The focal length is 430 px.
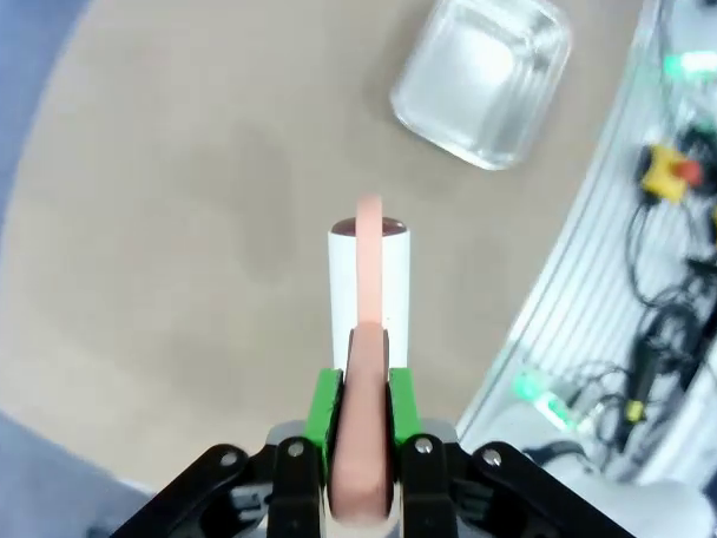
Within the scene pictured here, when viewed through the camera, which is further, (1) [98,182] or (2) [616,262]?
(2) [616,262]

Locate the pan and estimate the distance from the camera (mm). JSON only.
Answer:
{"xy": [484, 73], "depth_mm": 405}

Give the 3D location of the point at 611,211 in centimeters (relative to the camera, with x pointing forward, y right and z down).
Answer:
(60.9, 41.0, -9.5)

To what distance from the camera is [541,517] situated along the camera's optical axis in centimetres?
7.8

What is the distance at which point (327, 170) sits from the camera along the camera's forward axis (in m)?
0.41

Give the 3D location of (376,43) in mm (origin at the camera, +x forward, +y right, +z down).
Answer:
(387, 18, -226)

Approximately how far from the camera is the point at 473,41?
396mm

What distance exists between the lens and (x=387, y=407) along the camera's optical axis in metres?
0.13

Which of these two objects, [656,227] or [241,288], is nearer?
[241,288]

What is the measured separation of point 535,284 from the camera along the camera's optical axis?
46.0cm

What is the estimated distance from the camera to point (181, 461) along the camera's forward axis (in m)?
0.46

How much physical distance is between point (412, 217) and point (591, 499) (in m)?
0.41

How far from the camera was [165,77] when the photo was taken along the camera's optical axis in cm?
37.0

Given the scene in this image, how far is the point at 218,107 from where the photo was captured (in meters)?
0.39

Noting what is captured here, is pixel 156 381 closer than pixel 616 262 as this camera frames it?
Yes

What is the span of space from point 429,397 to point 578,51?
443mm

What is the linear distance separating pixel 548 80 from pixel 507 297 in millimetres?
238

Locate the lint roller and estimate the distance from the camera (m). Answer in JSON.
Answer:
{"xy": [370, 287], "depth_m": 0.182}

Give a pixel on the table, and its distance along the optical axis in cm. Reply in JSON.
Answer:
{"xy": [160, 227], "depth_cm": 40.3}

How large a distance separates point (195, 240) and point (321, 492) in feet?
1.18
